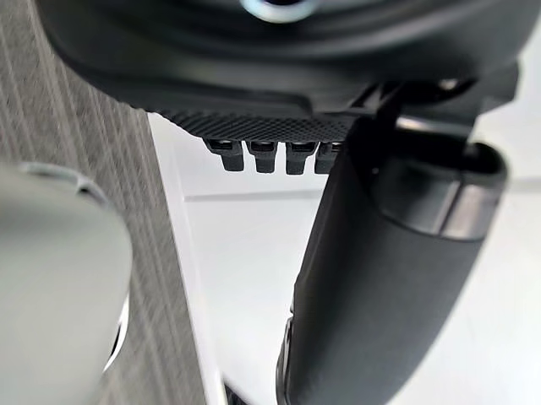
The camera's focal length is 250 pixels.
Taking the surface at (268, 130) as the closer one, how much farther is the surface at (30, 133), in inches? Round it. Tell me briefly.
Approximately 15 inches.
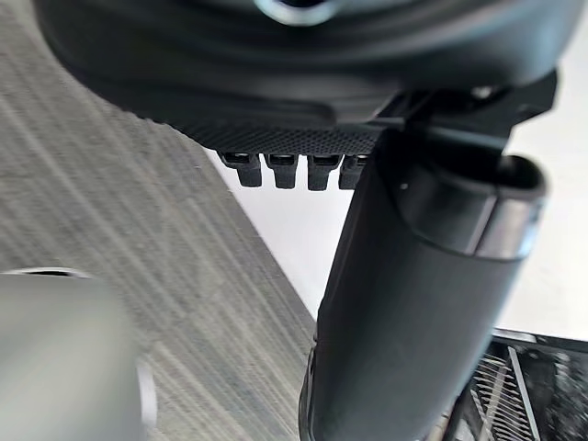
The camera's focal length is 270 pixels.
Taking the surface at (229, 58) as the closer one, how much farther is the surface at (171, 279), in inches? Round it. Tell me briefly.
Approximately 22 inches.
